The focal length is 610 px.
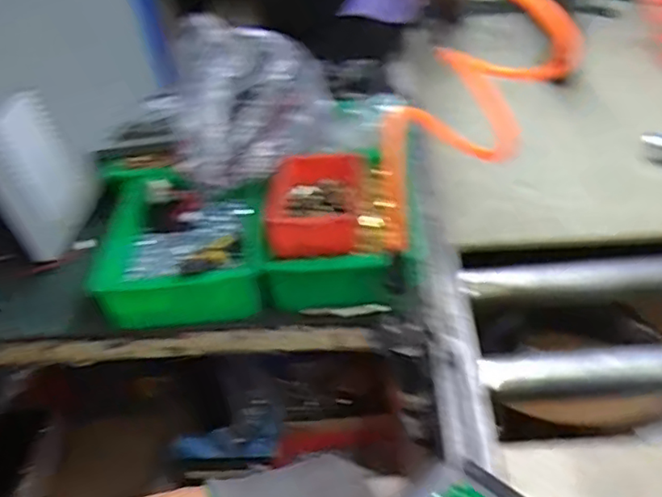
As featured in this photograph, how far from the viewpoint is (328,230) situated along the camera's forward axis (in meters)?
0.656

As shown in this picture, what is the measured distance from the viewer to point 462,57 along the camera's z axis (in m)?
0.593

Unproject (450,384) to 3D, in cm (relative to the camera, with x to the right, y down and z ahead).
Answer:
(12.2, 13.9, 62.5)

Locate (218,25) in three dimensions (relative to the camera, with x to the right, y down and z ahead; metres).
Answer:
(-0.139, -0.276, 0.763)

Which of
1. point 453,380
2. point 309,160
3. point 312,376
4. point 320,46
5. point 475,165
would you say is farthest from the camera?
point 320,46

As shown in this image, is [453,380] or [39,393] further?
[39,393]

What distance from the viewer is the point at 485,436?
0.557 metres

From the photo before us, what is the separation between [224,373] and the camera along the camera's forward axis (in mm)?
1088

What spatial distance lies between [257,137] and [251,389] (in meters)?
0.484

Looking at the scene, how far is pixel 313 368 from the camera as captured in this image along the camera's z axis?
41.58 inches

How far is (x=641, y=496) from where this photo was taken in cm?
49.4

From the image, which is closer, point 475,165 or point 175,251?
point 175,251

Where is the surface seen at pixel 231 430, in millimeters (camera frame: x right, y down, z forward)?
(-170, 310, 1046)

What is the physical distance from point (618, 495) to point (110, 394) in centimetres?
86.2

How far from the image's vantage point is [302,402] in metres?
1.045

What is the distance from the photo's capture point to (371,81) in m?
1.166

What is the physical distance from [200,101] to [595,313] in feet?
2.135

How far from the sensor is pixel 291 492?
0.447 meters

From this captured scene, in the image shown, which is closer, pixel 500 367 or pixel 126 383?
pixel 500 367

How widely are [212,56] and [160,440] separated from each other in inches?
26.23

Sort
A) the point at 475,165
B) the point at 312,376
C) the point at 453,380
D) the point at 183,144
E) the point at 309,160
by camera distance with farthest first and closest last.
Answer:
the point at 312,376, the point at 475,165, the point at 183,144, the point at 309,160, the point at 453,380

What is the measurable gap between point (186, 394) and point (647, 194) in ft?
2.745

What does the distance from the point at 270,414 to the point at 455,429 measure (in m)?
0.530
